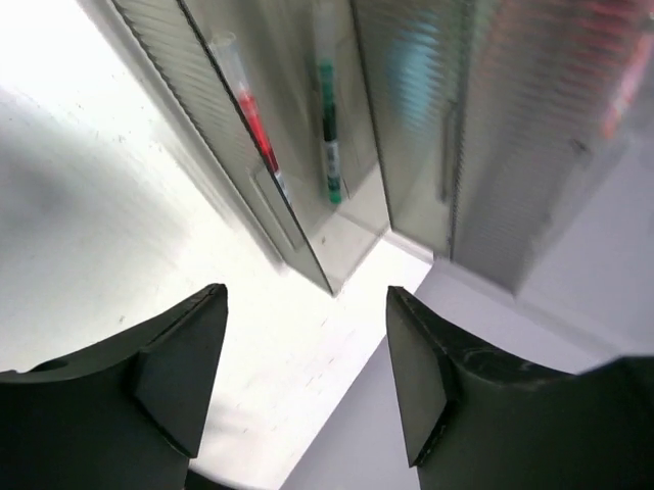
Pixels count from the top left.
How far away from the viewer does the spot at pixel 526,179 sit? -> Approx. 17.8 cm.
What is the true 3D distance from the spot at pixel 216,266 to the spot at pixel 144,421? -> Approx. 18.9 cm.
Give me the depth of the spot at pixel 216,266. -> Approx. 26.8 cm.
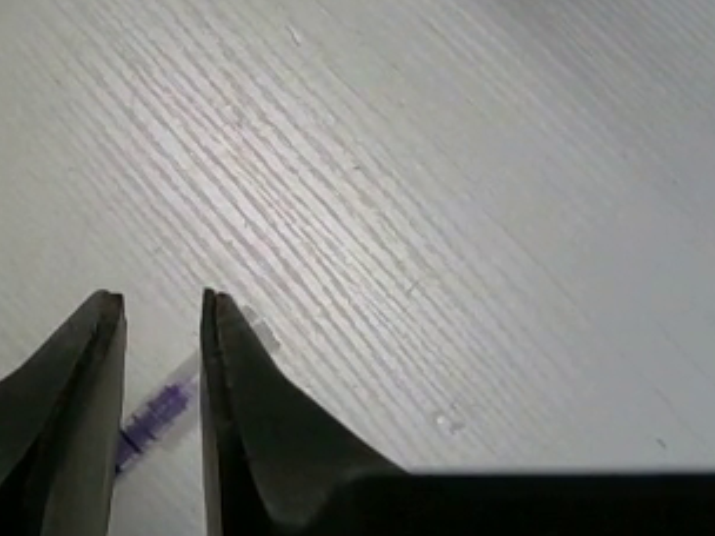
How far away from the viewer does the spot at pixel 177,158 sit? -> Approx. 26.5 cm.
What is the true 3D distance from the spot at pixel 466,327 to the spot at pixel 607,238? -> Approx. 5.0 cm.
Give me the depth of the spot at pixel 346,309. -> Approx. 26.9 cm.
